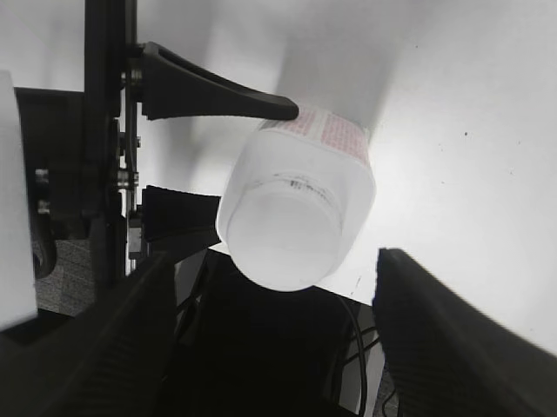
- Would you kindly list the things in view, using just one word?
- Container
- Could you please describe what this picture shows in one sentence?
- A black gripper is positioned around a white container with a round lid and some reddish print on its side, lying on a pale surface.
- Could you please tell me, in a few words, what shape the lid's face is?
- Round, like a disc
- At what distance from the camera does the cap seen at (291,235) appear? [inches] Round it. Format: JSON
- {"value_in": 6}
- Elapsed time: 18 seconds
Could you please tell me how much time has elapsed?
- The elapsed time is 18 seconds.
